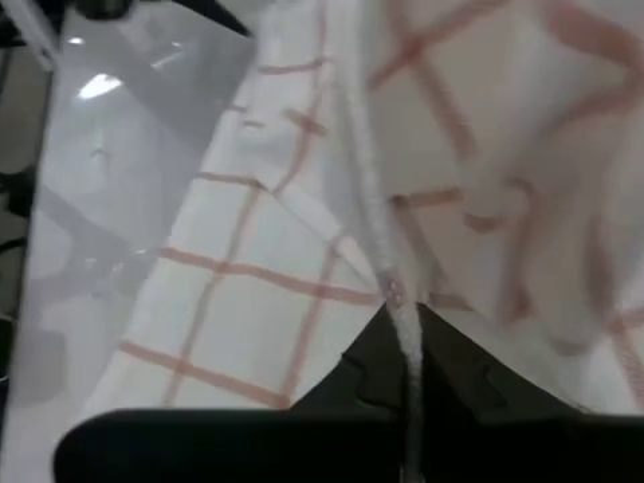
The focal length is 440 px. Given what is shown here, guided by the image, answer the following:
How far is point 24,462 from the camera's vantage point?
254 millimetres

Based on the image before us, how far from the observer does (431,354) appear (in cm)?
7.7

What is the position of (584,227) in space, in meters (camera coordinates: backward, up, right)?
(-0.183, 0.006, 0.117)

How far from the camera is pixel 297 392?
0.669 feet

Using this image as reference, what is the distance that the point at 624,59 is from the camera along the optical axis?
0.204m

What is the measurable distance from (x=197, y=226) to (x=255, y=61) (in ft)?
0.438

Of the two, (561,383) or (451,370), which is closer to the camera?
(451,370)

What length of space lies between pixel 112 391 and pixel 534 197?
9.66 inches

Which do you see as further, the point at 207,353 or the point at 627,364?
the point at 207,353

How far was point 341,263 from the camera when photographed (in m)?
0.224

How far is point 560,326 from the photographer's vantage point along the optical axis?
172 millimetres

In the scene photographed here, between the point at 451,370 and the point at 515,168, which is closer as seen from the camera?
the point at 451,370

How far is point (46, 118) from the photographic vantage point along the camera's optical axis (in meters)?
0.416

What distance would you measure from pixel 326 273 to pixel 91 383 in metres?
0.151

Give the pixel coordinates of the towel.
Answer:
[389, 285]

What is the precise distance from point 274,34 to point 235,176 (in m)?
0.121

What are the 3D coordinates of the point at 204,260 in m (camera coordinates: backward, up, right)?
(-0.264, -0.011, -0.068)

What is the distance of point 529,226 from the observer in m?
0.194
